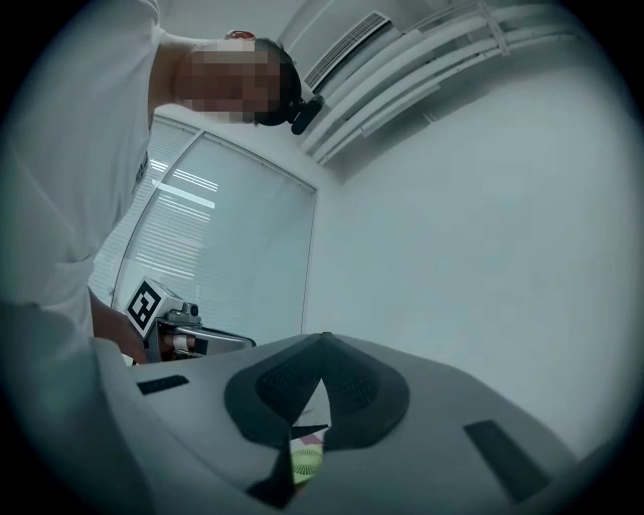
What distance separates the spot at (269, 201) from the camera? ~1004 millimetres
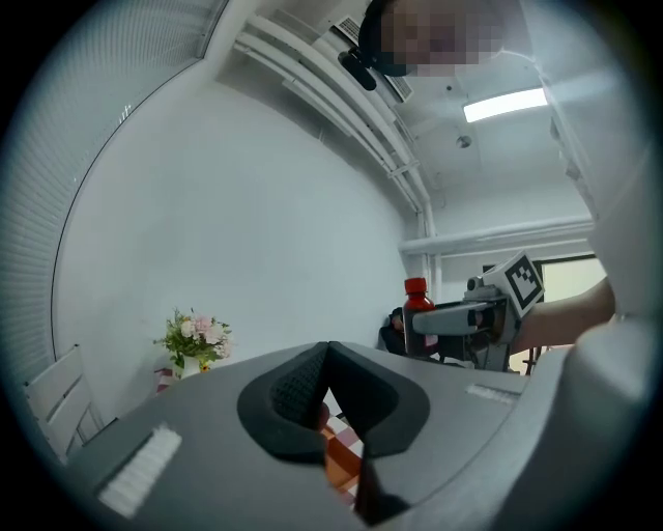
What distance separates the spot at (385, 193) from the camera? ~2071 millimetres
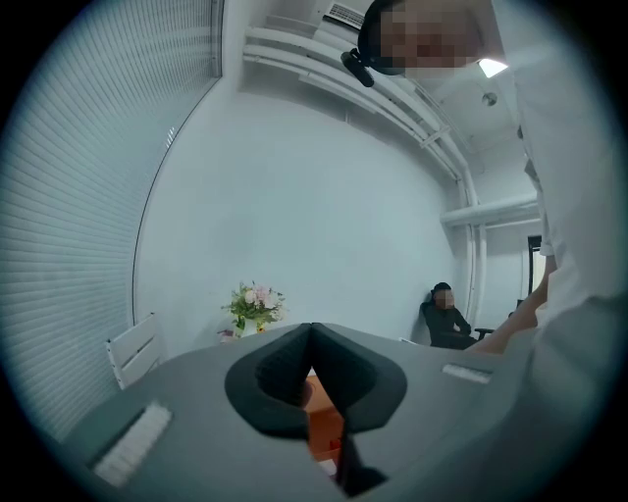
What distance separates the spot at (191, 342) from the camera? ~685 millimetres
